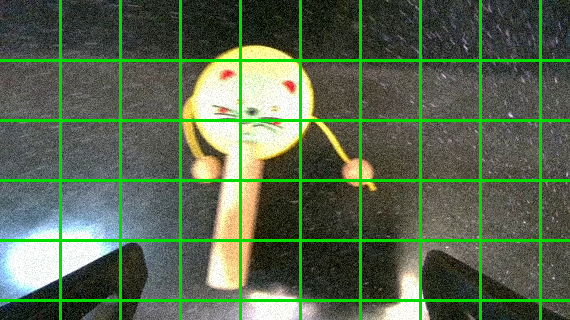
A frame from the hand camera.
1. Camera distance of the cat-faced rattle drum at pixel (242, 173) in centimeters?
Roughly 11.8 cm.
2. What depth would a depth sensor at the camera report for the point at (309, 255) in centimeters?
Roughly 12.8 cm.
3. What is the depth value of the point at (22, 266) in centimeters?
Roughly 13.9 cm.
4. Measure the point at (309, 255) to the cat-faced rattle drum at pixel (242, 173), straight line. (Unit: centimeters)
Roughly 4.7 cm.
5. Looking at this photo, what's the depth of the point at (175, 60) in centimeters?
Roughly 13.6 cm.
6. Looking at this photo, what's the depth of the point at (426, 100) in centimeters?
Roughly 12.7 cm.
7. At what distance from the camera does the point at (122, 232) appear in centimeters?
Roughly 13.6 cm.
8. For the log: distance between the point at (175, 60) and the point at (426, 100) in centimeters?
Roughly 11.5 cm.
